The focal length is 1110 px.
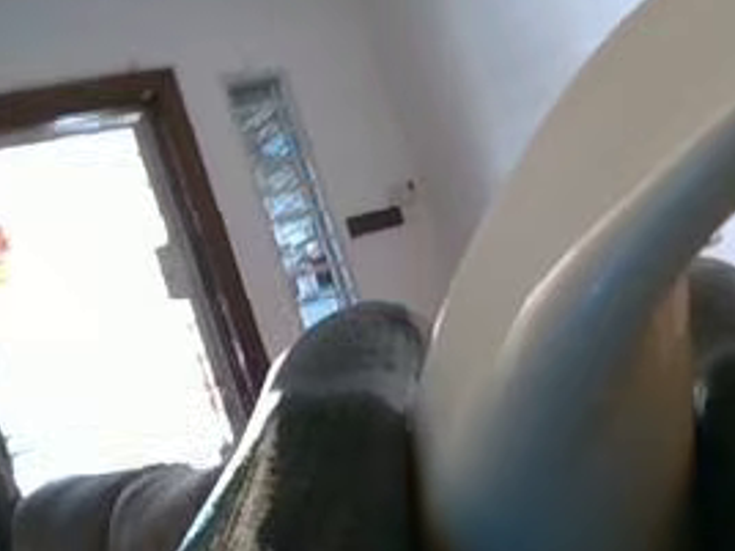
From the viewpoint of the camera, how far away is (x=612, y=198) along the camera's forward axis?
63 mm

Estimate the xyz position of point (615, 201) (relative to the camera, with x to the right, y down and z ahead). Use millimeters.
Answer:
(14, -4, 62)

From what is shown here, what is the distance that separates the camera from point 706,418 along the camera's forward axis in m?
0.066

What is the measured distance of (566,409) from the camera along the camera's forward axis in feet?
0.202

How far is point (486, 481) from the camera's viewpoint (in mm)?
64

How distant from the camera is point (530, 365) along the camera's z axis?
6.2 cm

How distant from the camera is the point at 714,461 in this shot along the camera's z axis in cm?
6.4

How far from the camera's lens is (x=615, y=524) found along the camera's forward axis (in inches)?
2.49

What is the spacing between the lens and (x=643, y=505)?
0.208 ft

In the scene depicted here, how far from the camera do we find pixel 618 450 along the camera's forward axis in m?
0.062

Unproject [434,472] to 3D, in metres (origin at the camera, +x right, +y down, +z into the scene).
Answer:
(0.004, 0.012, 0.066)

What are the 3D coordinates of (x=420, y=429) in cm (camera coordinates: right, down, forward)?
(0.3, 0.9, 6.8)
